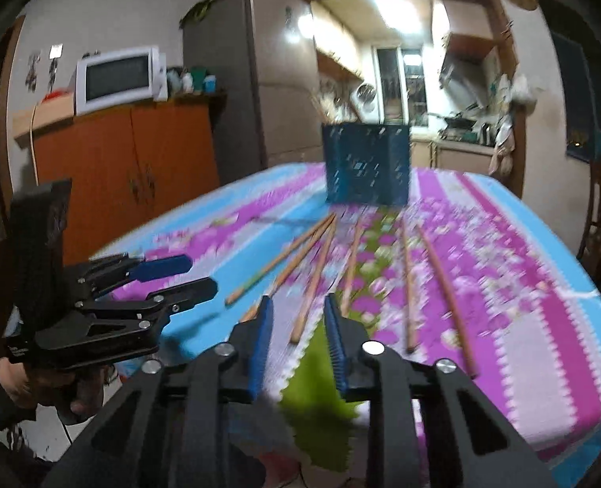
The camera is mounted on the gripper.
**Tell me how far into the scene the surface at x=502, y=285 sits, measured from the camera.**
7 inches

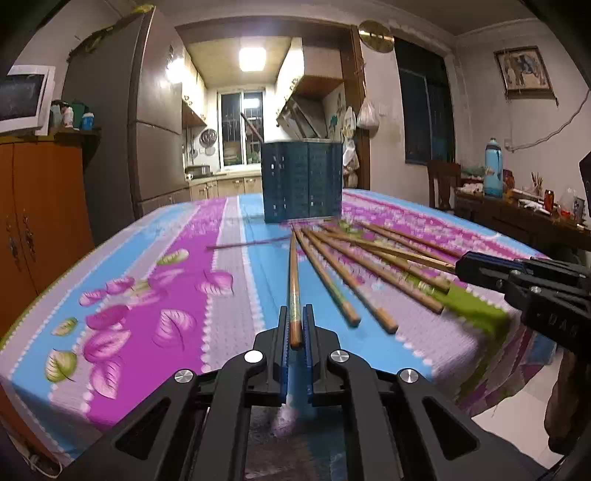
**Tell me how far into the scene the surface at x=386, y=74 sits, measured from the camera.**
52 inches

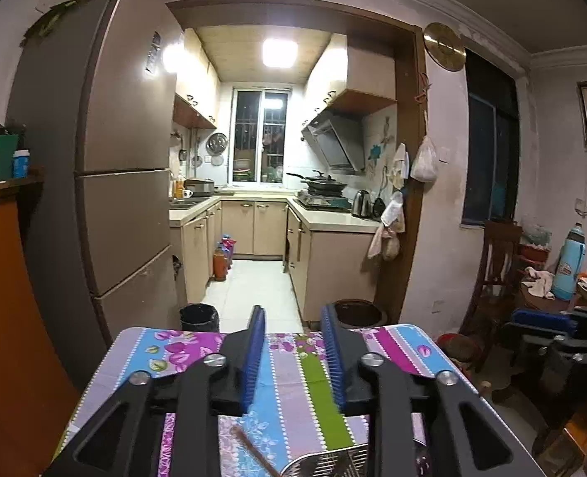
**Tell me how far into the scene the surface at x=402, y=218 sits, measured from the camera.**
54 inches

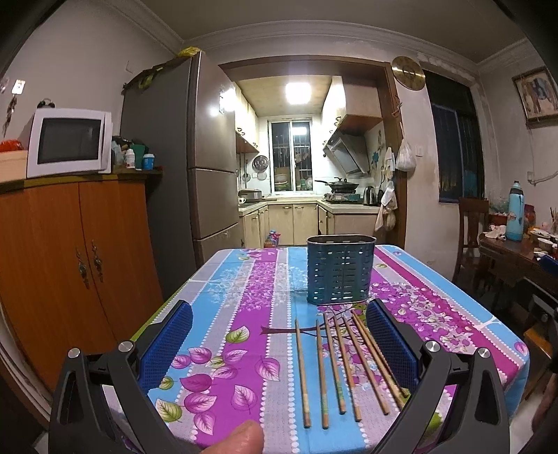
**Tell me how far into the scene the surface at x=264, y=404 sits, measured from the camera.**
8 inches

